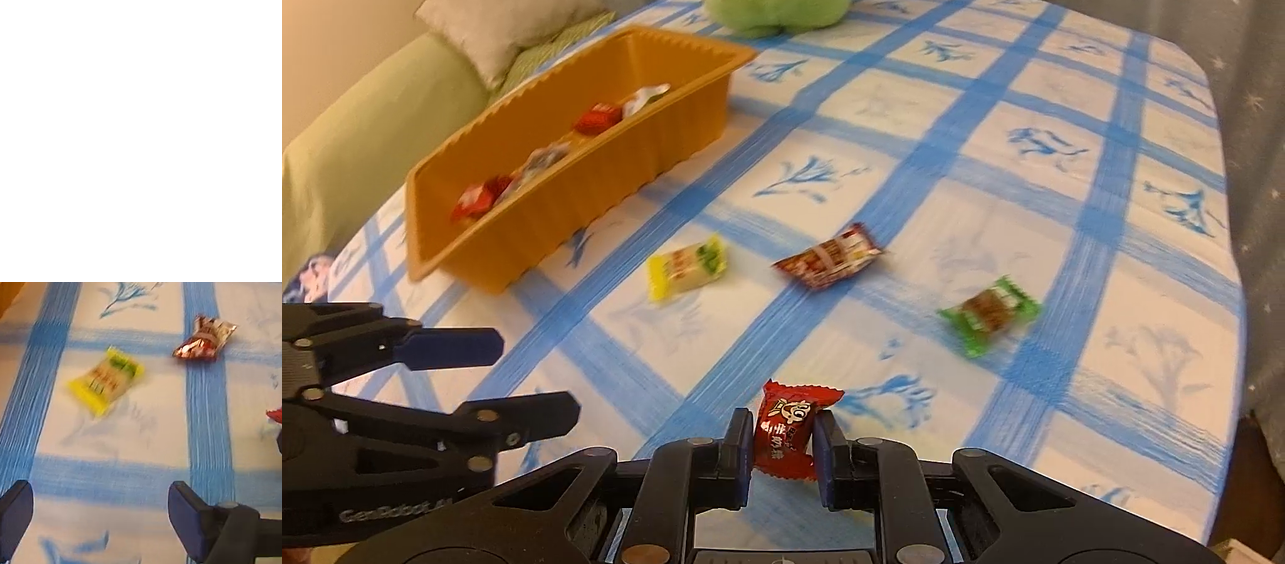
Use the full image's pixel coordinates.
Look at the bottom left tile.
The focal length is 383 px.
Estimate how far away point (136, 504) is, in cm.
19.9
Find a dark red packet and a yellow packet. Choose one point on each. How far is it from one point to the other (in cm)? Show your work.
Dark red packet: pixel (204, 339), depth ≈ 25.4 cm
Yellow packet: pixel (106, 379), depth ≈ 23.9 cm
Gap across the image ≈ 7.4 cm
Depth gap = 25.4 - 23.9 = 1.5 cm
Straight-line distance = √(gap across the image² + depth gap²) = √(7.4² + 1.5²) = 7.6 cm
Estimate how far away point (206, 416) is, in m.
0.233
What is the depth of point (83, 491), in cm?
20.5
